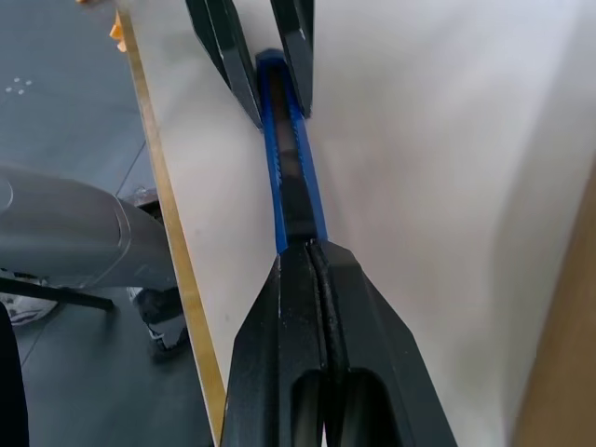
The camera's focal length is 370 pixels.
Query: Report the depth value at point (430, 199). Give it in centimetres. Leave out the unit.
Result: 12.5
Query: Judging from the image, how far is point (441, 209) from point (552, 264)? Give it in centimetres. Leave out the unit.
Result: 3.8
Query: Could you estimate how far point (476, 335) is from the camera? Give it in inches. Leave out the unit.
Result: 4.2
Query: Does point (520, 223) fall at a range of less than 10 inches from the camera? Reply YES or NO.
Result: YES
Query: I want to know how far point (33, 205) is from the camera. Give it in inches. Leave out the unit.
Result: 11.0
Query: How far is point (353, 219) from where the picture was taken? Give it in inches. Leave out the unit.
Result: 4.9
